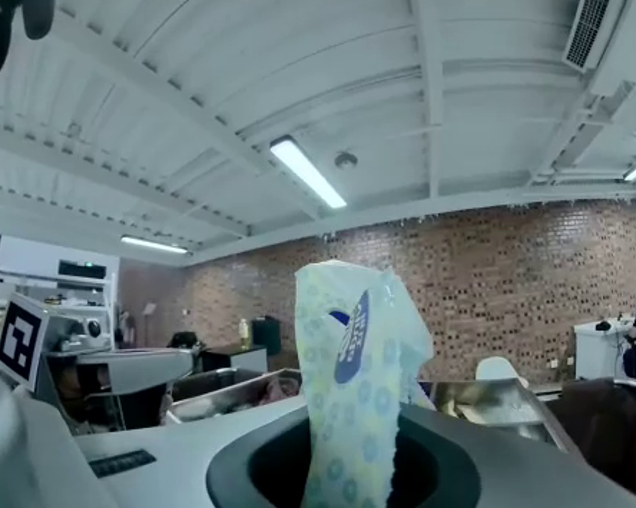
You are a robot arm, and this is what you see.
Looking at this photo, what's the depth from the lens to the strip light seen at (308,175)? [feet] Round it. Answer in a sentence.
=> The depth is 9 ft.
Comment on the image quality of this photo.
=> Slightly soft, with wide-angle distortion.
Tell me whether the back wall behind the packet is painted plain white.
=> No, it is brown and patterned.
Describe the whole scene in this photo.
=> A pale, patterned plastic packet with a blue logo stands upright in a dark, round-rimmed opening on a light grey surface. Behind it are metal trays, desks and shelves in an indoor workspace. The room has a brown brick-patterned wall and a white ceiling with exposed beams and strip lights.
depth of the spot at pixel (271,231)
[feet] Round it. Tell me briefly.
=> Close to 17 ft.
